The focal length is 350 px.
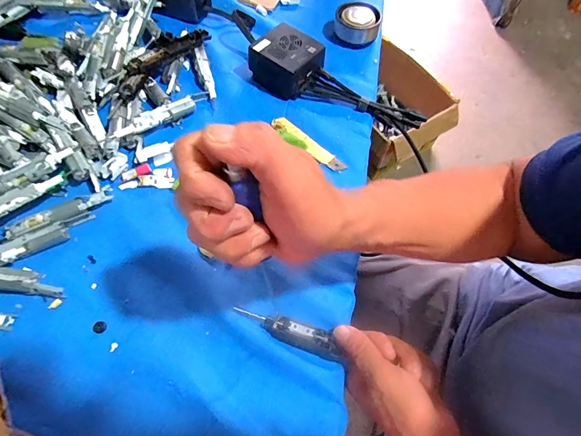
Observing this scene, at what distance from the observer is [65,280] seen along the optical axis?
0.343m

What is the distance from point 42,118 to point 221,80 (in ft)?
0.708

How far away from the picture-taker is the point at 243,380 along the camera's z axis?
0.306 metres

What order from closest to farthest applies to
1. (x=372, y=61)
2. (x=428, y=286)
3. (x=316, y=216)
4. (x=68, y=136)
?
(x=316, y=216), (x=68, y=136), (x=428, y=286), (x=372, y=61)

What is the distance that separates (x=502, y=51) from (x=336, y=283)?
5.453 ft

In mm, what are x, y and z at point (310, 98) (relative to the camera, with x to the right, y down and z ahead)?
(27, -163, 478)

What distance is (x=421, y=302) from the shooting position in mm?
436

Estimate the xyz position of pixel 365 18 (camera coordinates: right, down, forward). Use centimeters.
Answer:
(11.2, -29.7, 52.0)

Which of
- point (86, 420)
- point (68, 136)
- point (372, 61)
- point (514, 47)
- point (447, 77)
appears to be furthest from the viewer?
point (514, 47)

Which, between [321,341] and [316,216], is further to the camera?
[321,341]

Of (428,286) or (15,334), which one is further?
(428,286)

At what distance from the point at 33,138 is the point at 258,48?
286 mm

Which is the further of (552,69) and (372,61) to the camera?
(552,69)

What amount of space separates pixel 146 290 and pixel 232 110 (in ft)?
0.808

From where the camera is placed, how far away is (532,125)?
4.514ft

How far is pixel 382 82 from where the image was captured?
3.916 feet

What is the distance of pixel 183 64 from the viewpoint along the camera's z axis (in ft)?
1.639

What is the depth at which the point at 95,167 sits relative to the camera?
399mm

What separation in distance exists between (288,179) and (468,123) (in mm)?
1419

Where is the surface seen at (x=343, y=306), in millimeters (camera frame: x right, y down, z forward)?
(53, 87, 345)

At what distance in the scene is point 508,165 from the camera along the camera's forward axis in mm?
326

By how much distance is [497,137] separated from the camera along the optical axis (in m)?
1.366

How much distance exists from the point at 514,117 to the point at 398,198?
1.421m
